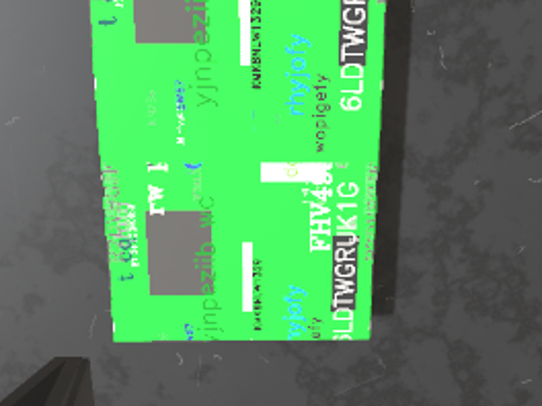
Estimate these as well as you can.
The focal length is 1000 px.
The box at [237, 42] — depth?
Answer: About 401 millimetres.
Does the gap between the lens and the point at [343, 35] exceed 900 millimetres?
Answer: Nope.
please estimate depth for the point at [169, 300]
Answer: About 444 millimetres.
